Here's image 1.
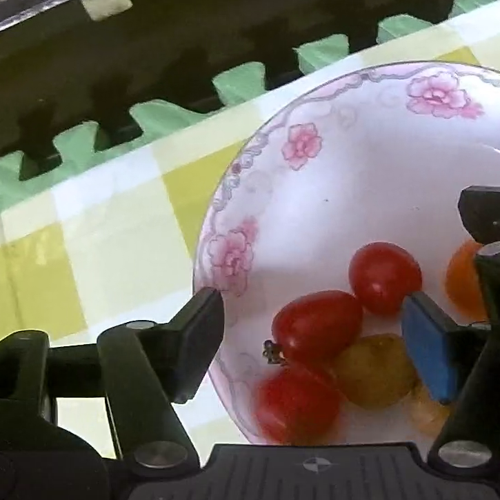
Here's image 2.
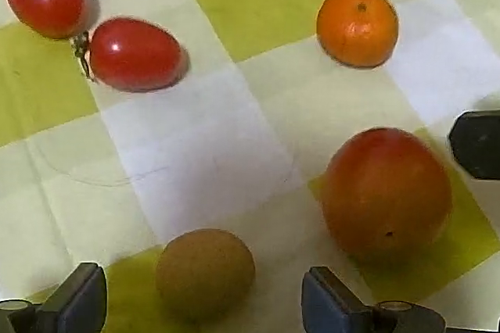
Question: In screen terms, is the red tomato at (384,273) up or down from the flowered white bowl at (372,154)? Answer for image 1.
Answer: Down

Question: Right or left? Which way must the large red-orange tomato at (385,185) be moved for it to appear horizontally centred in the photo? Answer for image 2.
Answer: Left

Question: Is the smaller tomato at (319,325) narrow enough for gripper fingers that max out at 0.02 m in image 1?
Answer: No

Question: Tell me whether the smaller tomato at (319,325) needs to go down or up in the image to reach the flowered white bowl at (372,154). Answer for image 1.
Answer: Up

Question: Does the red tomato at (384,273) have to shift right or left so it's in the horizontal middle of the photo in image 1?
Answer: Left

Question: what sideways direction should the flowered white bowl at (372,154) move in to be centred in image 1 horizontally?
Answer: Left

